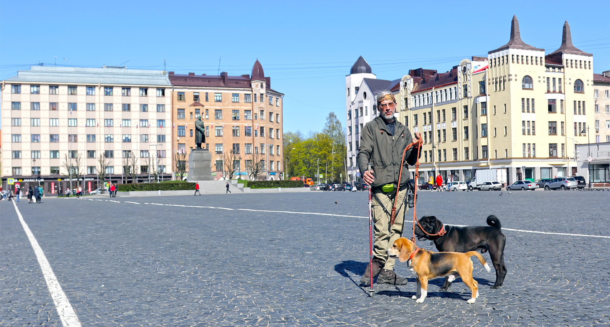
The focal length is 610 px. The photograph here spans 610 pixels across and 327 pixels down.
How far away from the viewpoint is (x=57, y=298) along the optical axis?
20.3 feet

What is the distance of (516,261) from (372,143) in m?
2.99

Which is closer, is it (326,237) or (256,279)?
(256,279)

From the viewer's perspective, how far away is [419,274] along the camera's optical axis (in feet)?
18.2

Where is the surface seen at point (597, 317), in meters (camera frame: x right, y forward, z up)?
(2.38, 4.93, -1.25)

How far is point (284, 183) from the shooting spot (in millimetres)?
68750

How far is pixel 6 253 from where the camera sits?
1041 cm

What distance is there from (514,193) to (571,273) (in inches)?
1733

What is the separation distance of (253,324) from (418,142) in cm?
258

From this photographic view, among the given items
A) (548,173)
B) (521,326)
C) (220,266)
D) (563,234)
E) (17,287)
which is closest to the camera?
(521,326)

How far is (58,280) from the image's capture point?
7328mm

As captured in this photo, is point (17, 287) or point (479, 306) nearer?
point (479, 306)

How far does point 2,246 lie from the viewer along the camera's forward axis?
11.8 m

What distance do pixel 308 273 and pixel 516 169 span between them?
235 ft

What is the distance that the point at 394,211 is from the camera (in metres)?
6.44

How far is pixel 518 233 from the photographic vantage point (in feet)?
38.2

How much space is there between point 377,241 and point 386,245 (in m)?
0.11

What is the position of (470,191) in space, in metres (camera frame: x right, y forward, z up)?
(16.74, 61.16, -2.80)

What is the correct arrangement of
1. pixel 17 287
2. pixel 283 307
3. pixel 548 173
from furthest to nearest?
pixel 548 173 > pixel 17 287 > pixel 283 307

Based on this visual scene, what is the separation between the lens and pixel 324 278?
23.2ft

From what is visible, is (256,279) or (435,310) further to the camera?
(256,279)

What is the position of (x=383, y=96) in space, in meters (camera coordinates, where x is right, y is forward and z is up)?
(0.85, 6.51, 0.72)

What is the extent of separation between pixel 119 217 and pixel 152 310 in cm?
1604
